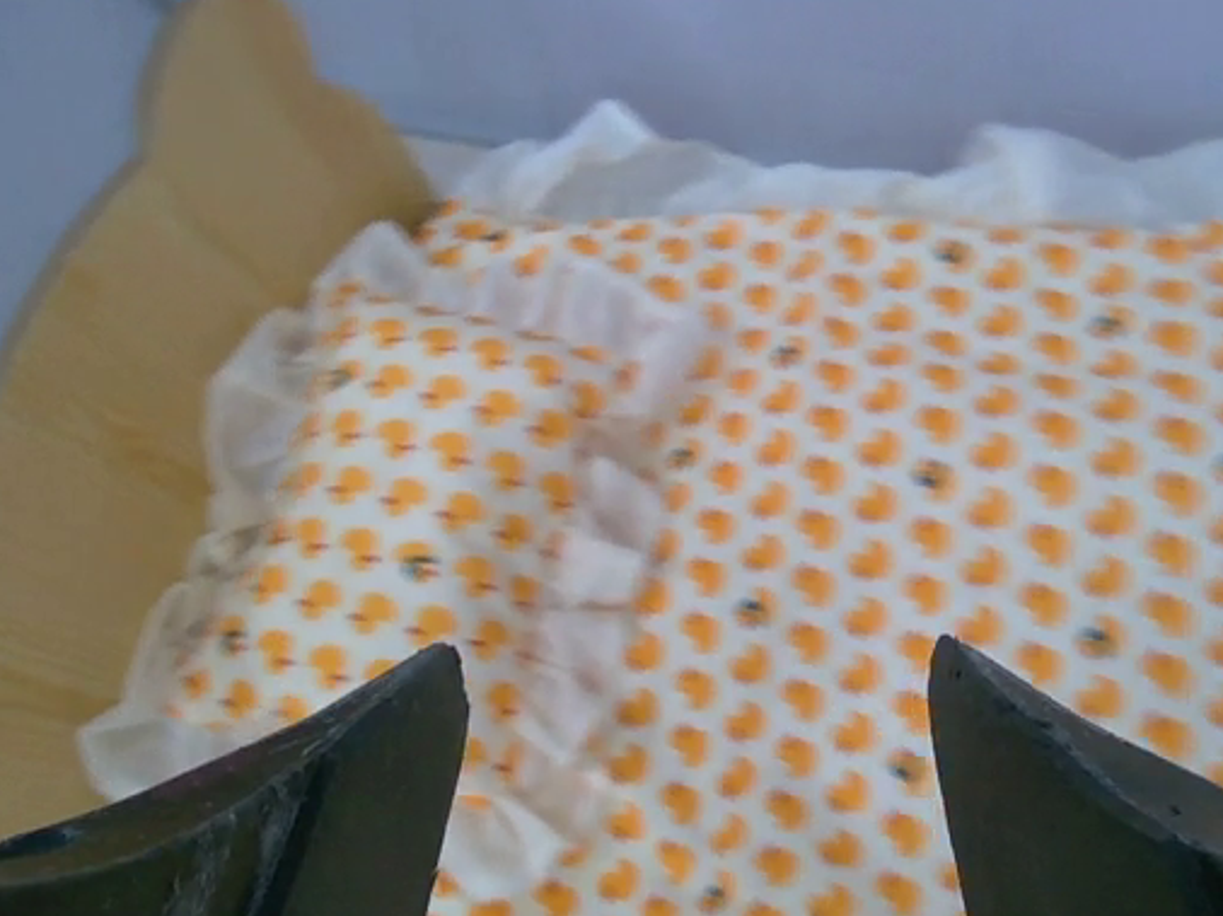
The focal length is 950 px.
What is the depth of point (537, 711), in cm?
35.9
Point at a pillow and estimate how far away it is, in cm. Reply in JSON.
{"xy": [409, 474], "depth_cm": 35.4}
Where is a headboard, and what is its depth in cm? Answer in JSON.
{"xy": [143, 310], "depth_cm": 33.6}
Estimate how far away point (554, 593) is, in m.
0.370
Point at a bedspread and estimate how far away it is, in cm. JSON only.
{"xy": [1088, 428], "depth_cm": 36.4}
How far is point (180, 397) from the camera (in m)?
0.356
